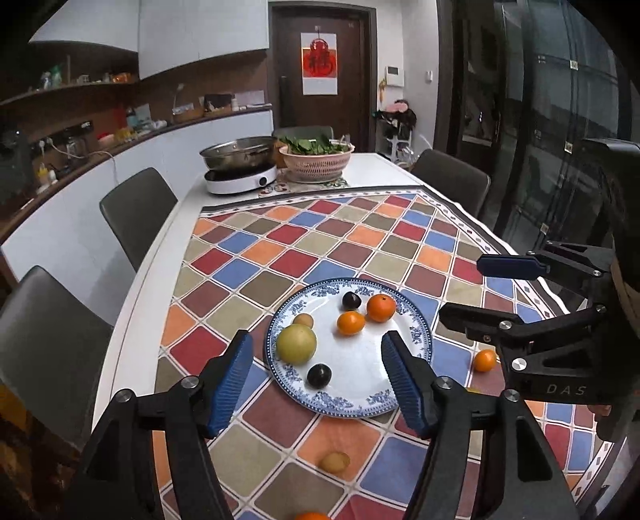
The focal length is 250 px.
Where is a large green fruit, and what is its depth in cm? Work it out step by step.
Pixel: (296, 344)
Endpoints: (275, 341), (316, 348)
Apparent size = √((316 − 275)² + (348 − 341)²) = 42 px
True size ≈ 4.8 cm
Distance from the camera = focal length × true size ÷ apparent size = 250 × 4.8 ÷ 42 = 28.6 cm
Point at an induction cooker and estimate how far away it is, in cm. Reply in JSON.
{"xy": [240, 168], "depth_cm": 68.2}
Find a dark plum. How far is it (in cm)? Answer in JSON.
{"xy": [351, 300], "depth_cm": 34.6}
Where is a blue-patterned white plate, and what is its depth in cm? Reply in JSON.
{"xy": [360, 384], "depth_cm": 26.5}
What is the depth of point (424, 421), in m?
0.065
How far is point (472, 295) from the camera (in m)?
0.371
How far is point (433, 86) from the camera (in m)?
1.369
